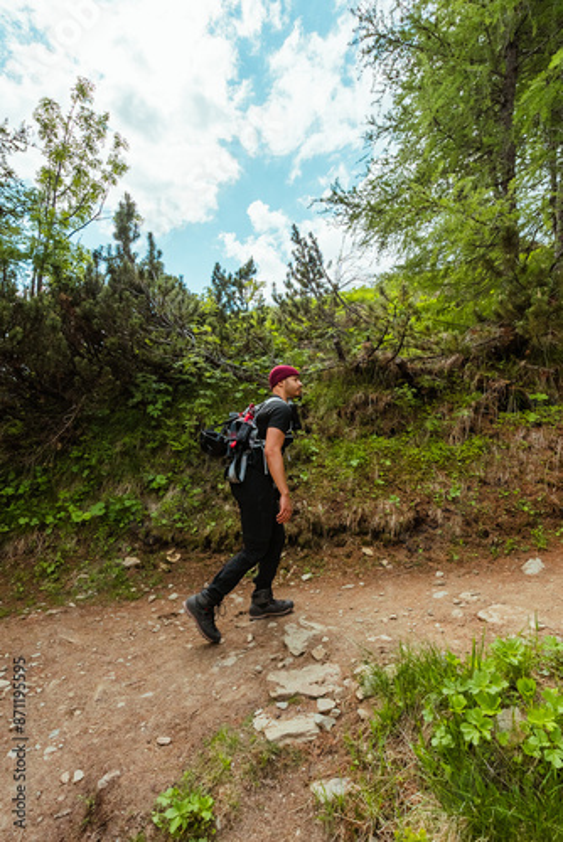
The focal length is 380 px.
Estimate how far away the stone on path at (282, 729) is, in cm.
225.0
